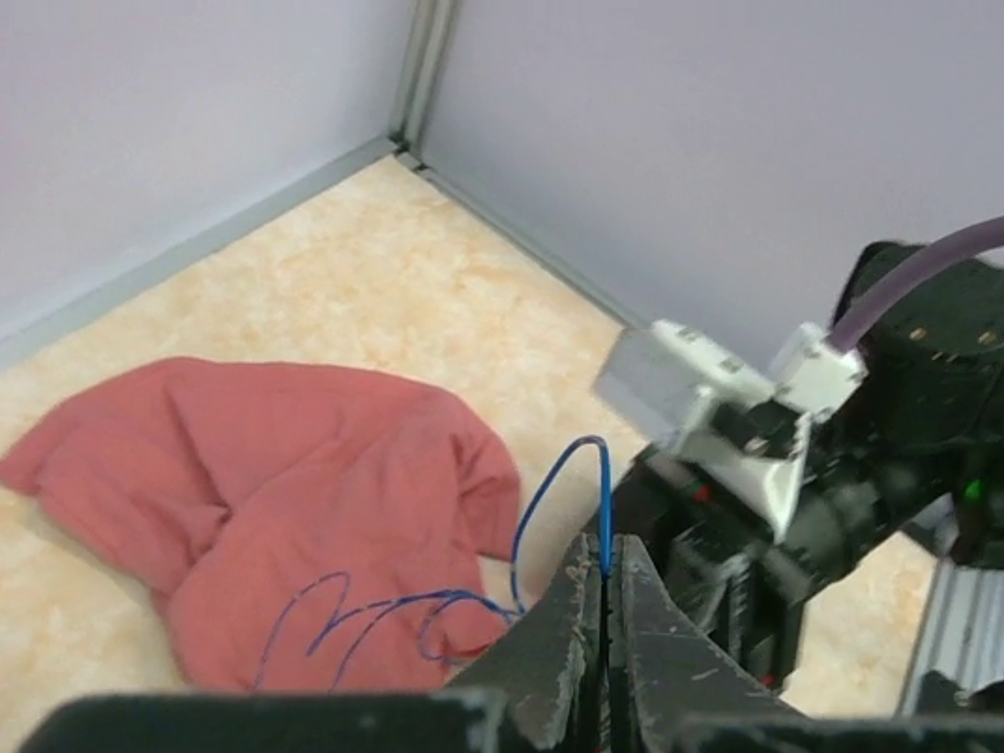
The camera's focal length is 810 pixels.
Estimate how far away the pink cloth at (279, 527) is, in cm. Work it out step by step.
Physical size ≈ 30.6 cm
Edges: (49, 516), (511, 540)
Apparent size = √((511 - 49)² + (540 - 516)²) = 463 px
Depth = focal length × physical size / apparent size = 810 × 30.6 / 463 = 53.5 cm
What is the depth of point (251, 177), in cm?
72.5
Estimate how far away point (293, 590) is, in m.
0.494
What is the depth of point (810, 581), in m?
0.273
